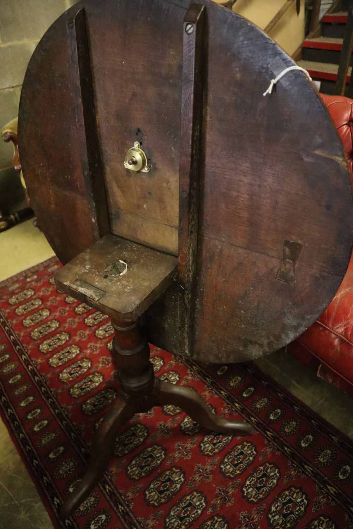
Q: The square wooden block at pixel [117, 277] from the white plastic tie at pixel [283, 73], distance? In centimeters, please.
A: About 55.2 centimeters apart.
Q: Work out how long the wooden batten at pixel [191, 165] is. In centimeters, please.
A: around 71.5 centimeters
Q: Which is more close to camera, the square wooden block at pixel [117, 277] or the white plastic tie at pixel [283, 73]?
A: Closer: the white plastic tie
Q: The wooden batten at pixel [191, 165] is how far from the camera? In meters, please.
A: Depth: 1.092 meters.
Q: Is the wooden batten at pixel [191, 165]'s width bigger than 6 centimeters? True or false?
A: False
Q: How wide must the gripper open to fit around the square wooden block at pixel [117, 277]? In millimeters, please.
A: Around 187 millimeters, I'd say.
